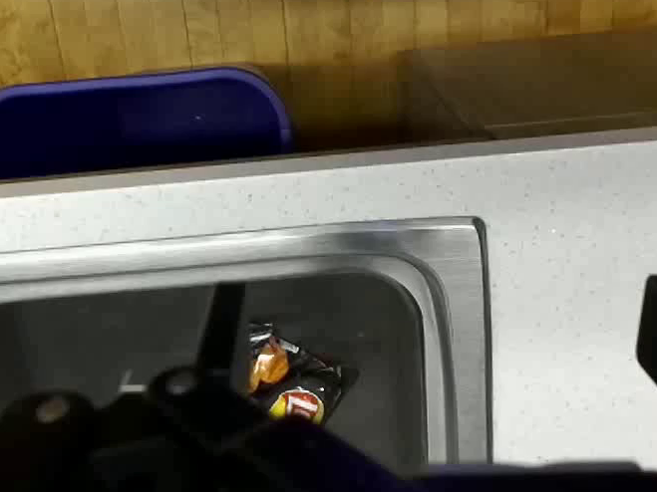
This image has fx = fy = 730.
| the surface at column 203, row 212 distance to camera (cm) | 51 |
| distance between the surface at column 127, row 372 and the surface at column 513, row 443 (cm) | 36 |
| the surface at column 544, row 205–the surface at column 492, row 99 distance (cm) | 40 |
